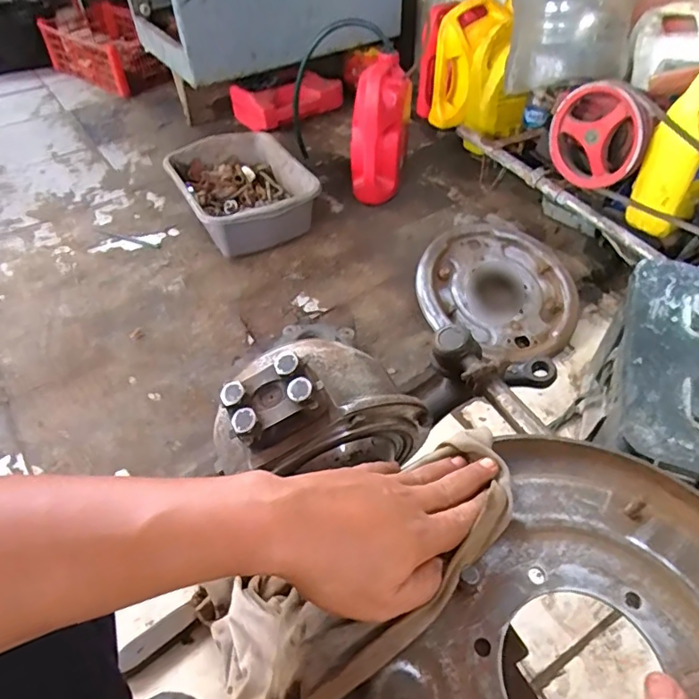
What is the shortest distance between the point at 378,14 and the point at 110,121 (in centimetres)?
76.5

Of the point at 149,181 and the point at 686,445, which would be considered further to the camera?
the point at 149,181

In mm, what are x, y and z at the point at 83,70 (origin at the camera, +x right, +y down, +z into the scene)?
(-749, -786, 1499)

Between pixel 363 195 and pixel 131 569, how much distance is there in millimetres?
1053

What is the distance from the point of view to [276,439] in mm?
388

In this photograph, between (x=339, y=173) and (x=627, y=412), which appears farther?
(x=339, y=173)

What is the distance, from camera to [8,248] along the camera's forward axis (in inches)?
42.11

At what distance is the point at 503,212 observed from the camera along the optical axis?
3.791 ft

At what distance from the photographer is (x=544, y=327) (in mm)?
949

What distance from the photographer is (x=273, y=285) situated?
1.048 meters

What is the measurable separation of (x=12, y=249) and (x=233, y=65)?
2.039 feet

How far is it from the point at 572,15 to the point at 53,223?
42.97 inches

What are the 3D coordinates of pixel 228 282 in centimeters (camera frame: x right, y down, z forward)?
(-24.3, -13.5, 106.7)

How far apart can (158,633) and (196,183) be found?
2.788 ft

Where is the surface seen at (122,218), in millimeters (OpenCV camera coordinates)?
(-498, -288, 1171)

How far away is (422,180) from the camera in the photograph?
4.091 ft

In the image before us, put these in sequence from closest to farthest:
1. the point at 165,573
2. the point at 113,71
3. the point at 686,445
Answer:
the point at 165,573, the point at 686,445, the point at 113,71

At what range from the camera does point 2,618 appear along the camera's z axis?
239 millimetres

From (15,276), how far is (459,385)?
3.040 feet

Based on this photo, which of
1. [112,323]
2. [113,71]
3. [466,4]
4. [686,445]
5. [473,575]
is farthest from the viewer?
[113,71]

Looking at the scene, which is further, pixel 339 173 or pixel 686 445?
pixel 339 173

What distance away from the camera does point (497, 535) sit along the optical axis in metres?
0.344

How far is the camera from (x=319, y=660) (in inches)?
11.89
